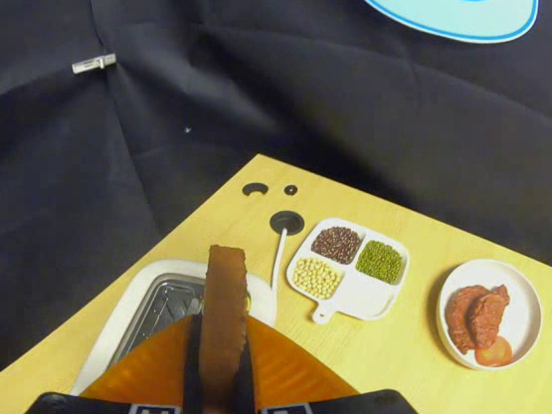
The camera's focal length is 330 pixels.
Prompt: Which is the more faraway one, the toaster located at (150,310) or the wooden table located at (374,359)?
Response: The wooden table.

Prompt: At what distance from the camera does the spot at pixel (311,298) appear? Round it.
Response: ~0.40 meters.

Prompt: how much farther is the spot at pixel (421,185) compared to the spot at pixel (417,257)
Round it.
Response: ~0.08 meters.

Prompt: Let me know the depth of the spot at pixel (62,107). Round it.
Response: ~0.53 meters.

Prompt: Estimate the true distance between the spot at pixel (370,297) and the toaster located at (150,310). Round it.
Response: ~0.29 meters.

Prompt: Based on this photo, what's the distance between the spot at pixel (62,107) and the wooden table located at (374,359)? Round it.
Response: ~0.74 meters.

